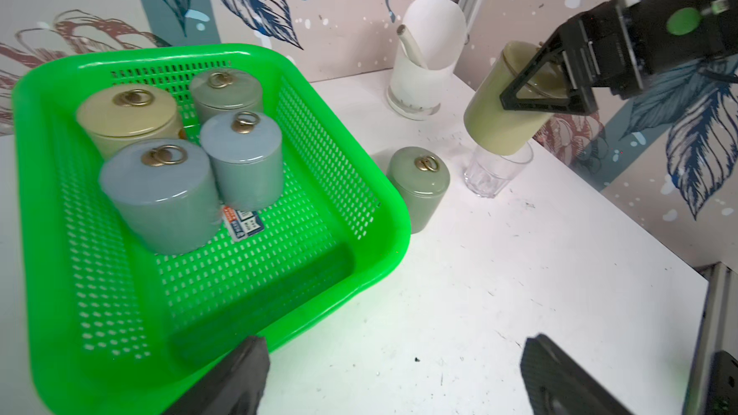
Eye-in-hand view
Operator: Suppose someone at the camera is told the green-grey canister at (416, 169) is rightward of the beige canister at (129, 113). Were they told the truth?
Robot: yes
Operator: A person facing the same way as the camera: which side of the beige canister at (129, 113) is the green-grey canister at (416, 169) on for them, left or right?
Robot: right
